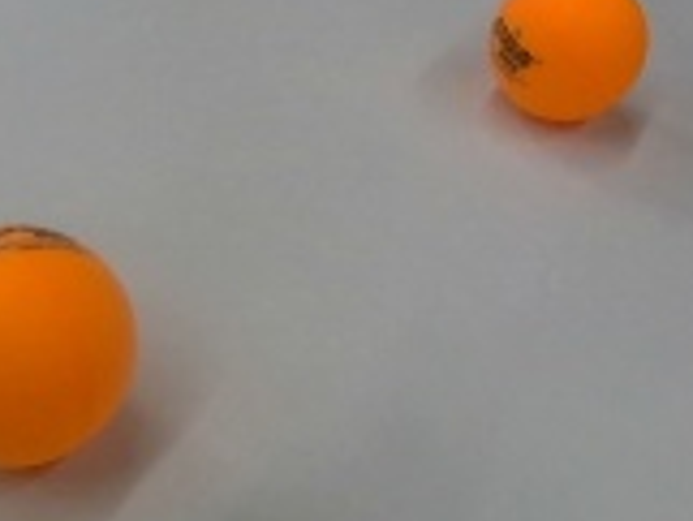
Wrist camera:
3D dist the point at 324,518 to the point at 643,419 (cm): 7
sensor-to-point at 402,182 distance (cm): 23
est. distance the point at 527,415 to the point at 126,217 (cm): 10
